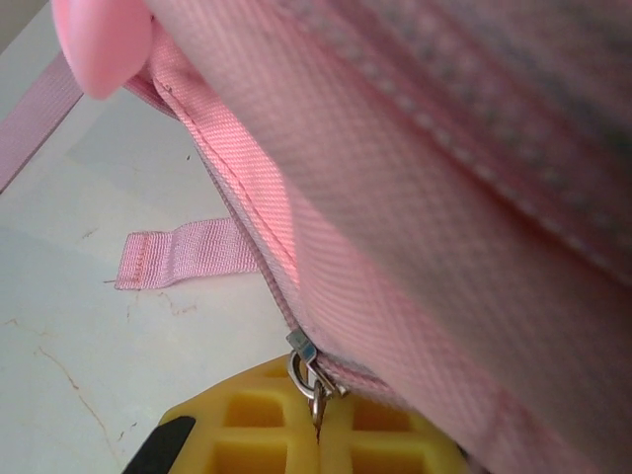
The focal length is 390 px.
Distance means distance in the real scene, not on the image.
[request] Now find how far point (72, 185) is from point (455, 257).
[reply] 230 mm
[request] Point (72, 185) vs point (150, 410): is the first one nearer the camera?
[reply] Nope
[request] Point (193, 407) or point (194, 288), farther from camera?
[reply] Point (194, 288)
